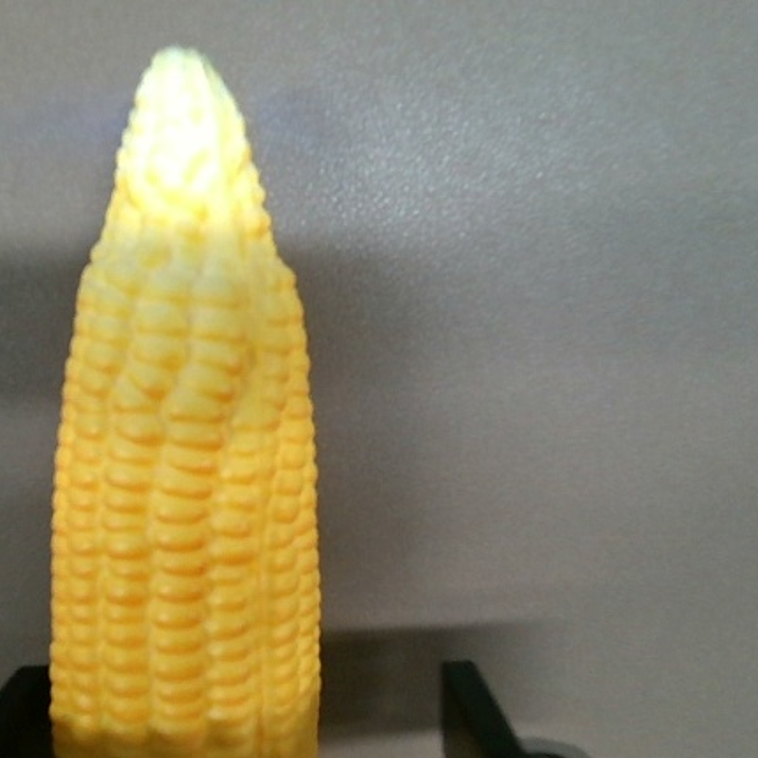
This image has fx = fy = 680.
> whats the distance to the corn at column 182, row 520 from the gripper fingers
[A] 4 cm [B] 7 cm [C] 14 cm [D] 26 cm
B
